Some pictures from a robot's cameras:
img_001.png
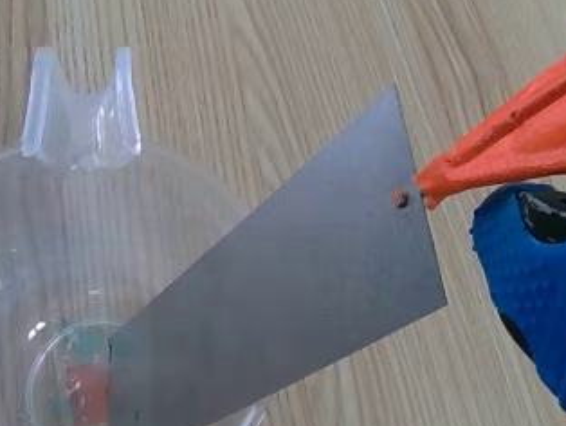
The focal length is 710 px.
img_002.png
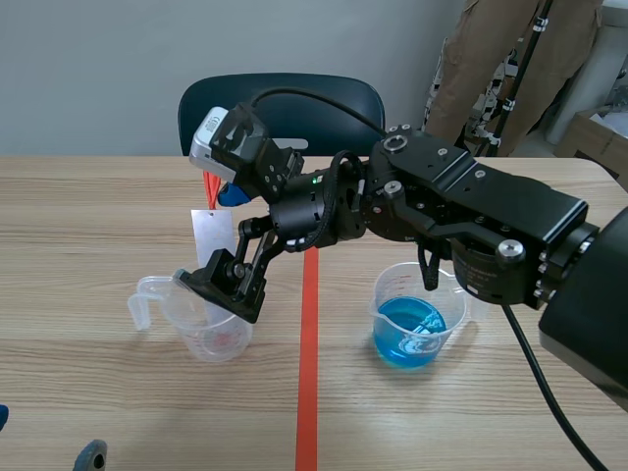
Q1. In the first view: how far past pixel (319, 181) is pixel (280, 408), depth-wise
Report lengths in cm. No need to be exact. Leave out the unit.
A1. 10

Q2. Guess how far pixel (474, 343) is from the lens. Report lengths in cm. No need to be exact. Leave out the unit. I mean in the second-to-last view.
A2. 26

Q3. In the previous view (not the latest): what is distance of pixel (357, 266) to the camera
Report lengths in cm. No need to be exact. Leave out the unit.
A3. 13

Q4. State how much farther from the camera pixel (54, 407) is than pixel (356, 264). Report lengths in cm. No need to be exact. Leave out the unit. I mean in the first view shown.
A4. 10

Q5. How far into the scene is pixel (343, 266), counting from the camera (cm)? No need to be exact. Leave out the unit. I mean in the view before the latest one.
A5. 13

